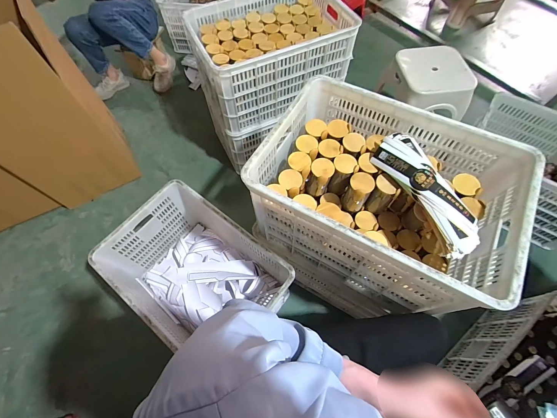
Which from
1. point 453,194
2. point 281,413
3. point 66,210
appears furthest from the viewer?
point 66,210

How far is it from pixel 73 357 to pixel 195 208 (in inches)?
31.17

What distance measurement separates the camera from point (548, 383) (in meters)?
0.84

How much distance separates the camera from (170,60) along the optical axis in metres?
1.65

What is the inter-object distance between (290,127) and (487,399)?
1.02 meters

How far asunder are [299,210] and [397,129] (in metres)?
0.42

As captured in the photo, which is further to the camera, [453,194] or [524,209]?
[453,194]

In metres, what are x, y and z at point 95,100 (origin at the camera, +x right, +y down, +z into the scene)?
(-0.894, -0.530, 1.310)

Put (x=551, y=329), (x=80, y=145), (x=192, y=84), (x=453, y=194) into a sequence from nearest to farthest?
(x=453, y=194) → (x=551, y=329) → (x=80, y=145) → (x=192, y=84)

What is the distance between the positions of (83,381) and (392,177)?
4.556ft

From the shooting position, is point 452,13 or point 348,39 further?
point 452,13

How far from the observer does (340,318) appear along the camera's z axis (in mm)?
1113

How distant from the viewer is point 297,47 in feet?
3.28

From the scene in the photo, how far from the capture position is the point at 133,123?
1590 mm

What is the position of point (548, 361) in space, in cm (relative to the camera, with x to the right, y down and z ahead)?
(85.3, 48.5, 86.1)

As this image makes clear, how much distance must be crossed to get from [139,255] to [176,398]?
107.4cm

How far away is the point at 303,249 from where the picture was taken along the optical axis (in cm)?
84.0

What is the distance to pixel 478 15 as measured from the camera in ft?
6.55

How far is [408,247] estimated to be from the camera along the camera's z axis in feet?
2.67

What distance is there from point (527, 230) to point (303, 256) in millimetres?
548

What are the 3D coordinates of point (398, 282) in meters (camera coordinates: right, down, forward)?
(0.298, 0.185, 0.674)

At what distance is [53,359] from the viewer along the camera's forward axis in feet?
3.47

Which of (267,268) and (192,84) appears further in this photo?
(192,84)
